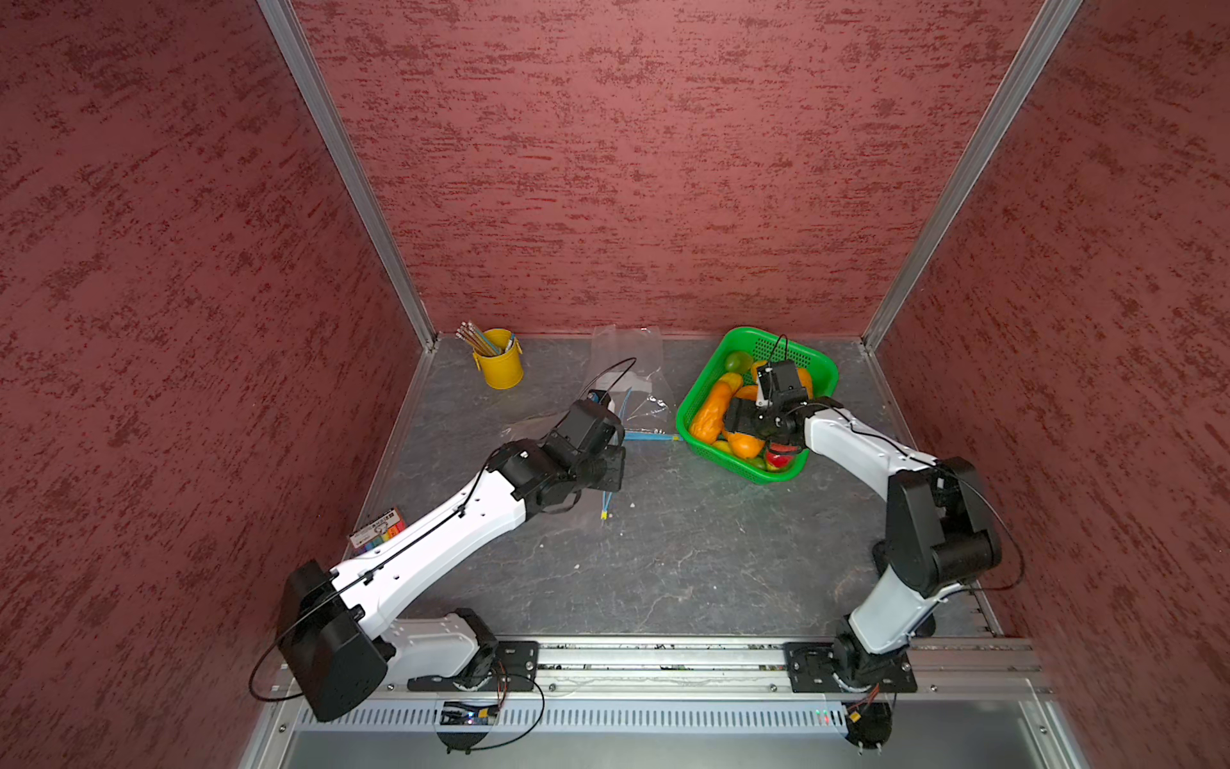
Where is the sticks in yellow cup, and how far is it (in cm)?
(466, 330), 99.8 cm
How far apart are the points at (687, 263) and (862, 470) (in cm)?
64.6
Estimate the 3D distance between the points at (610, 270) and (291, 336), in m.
0.641
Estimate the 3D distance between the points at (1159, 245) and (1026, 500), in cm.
42.4
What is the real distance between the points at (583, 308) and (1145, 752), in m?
1.190
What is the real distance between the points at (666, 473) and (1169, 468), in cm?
72.5
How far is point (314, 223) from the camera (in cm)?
82.7
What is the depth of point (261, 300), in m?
0.708
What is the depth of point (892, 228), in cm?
101.4
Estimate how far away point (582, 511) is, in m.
0.929
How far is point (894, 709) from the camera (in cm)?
72.0
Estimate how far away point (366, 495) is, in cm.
99.7
